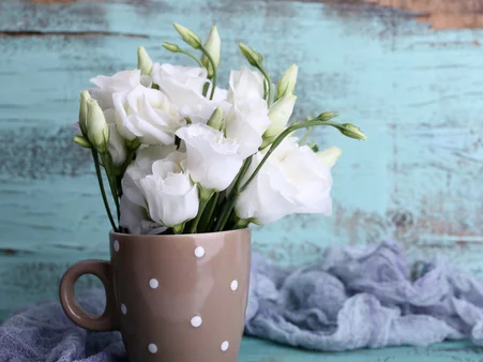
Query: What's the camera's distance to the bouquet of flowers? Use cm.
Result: 63.9cm
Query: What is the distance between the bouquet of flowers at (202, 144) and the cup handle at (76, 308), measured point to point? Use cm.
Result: 16.9cm
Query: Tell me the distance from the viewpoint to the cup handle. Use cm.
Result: 72.5cm
